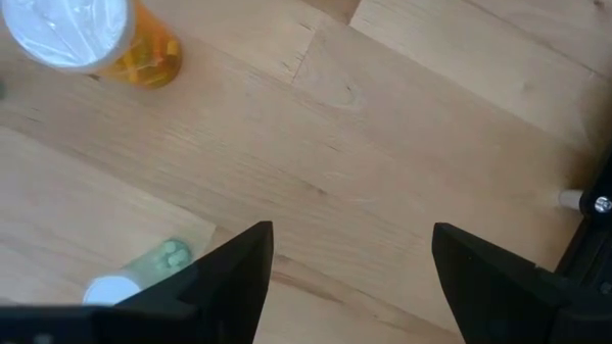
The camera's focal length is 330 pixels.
fingertips to the white cap at (72,29): 0.131 m
